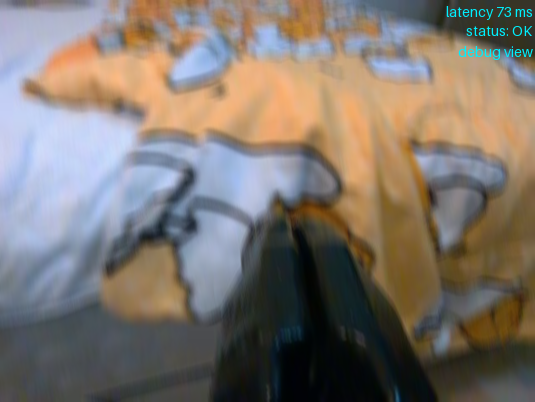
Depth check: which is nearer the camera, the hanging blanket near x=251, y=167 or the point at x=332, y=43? the hanging blanket near x=251, y=167
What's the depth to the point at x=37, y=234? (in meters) 0.338 metres
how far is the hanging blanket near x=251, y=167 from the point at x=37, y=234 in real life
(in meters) 0.222 metres
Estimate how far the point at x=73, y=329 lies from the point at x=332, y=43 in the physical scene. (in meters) 0.661 metres
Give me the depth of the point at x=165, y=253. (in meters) 0.342 metres
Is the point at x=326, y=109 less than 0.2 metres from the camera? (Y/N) N
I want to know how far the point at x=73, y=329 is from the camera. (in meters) 0.378 metres
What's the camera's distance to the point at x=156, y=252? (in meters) 0.340 metres
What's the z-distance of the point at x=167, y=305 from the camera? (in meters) 0.343 metres
